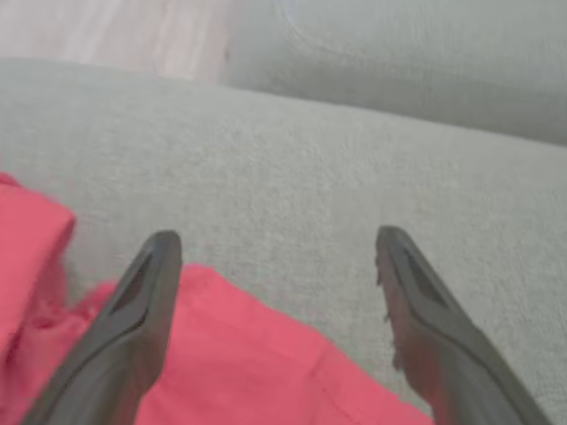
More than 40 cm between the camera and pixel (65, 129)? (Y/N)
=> N
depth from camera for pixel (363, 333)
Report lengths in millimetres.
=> Roughly 212 mm.
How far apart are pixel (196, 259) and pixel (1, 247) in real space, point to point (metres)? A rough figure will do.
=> That's roughly 0.08 m.
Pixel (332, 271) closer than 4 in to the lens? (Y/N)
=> N
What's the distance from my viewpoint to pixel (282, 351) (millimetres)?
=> That's 186 mm.
